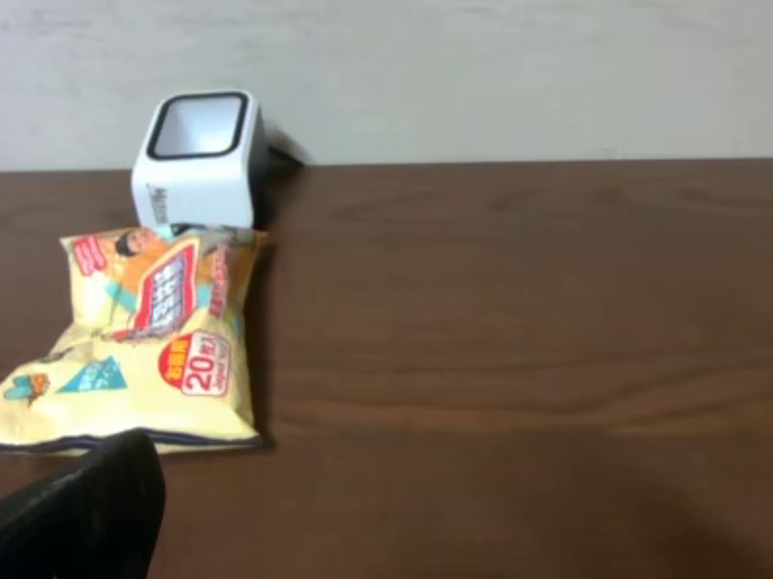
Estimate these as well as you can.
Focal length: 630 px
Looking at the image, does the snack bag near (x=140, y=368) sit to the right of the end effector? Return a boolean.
false
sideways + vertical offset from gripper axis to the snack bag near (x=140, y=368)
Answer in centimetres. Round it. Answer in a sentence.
To center the snack bag near (x=140, y=368) on the tool axis, the gripper moves 16 cm to the left and 10 cm down.
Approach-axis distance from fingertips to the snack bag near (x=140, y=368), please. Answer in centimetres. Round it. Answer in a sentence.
The axial distance from the jaws to the snack bag near (x=140, y=368) is 18 cm.
